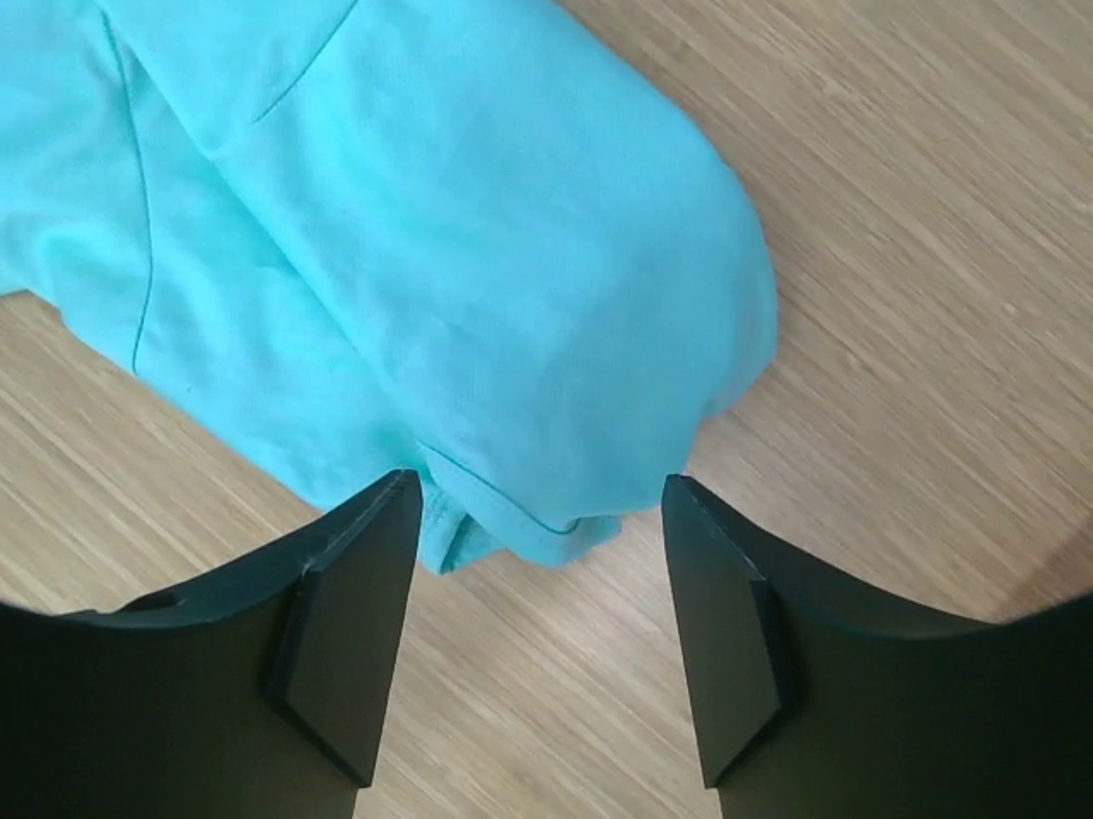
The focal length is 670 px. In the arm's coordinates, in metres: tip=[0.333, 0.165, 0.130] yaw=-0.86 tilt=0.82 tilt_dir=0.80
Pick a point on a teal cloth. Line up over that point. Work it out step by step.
Teal cloth: at (388, 234)
Going straight down, the gripper lands at: (562, 448)
Gap right in the picture ≈ -0.062 m
Gap up in the picture ≈ 0.073 m
Picture right, in the arm's axes = (cos(yaw), sin(yaw)) = (cos(-0.86), sin(-0.86)) = (0.652, -0.758)
Picture up, in the arm's axes = (-sin(yaw), cos(yaw)) = (0.758, 0.652)
Move = gap right × picture right + gap up × picture up = -0.062 × (0.652, -0.758) + 0.073 × (0.758, 0.652) = (0.015, 0.095) m
New position = tip + move = (0.333, 0.165) + (0.015, 0.095) = (0.348, 0.260) m
Length of the move = √(0.015² + 0.095²) = 0.096 m
Lined up before the move (within 0.02 m)? 0.096 ≥ 0.02, so no
